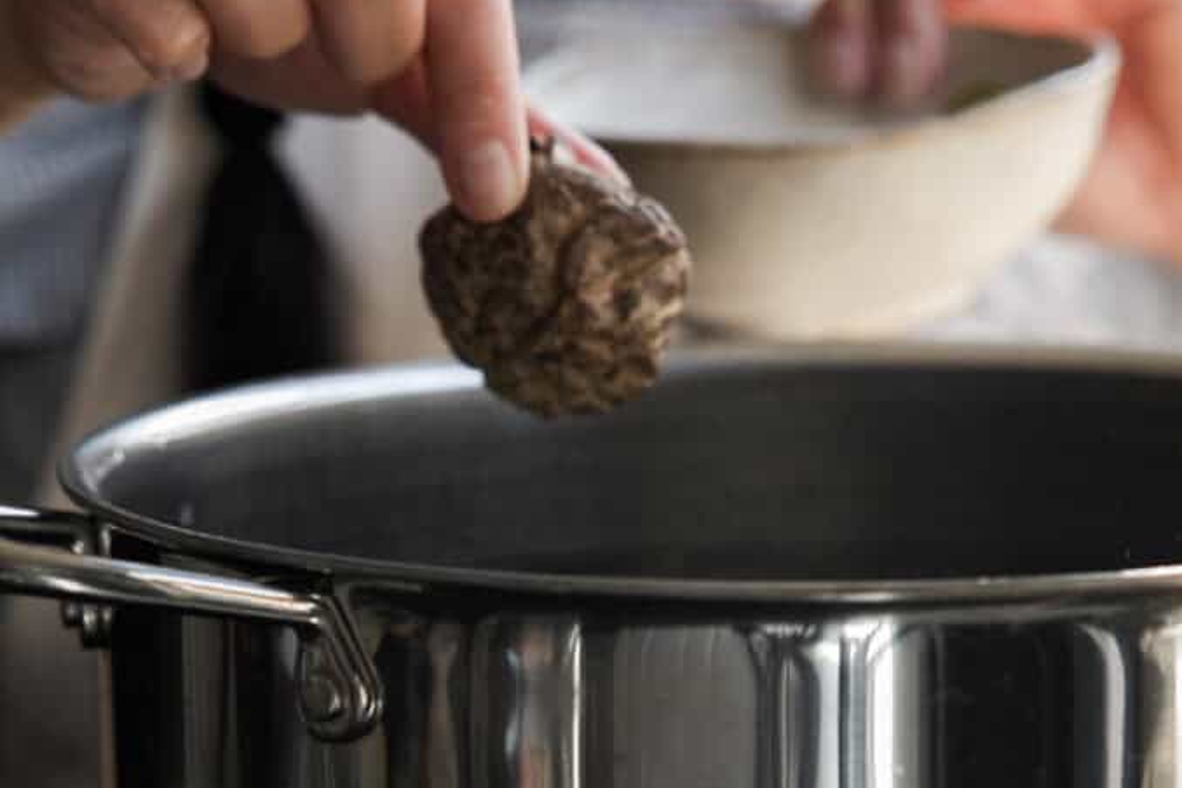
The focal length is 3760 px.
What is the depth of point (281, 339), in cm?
94.9
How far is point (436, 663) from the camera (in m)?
0.53
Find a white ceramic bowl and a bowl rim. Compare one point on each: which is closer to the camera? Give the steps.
White ceramic bowl: at (834, 164), depth ~ 76.9 cm
Bowl rim: at (879, 133), depth ~ 84.6 cm
Compare the depths: 76.9 < 84.6
Answer: white ceramic bowl
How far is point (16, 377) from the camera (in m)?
0.99
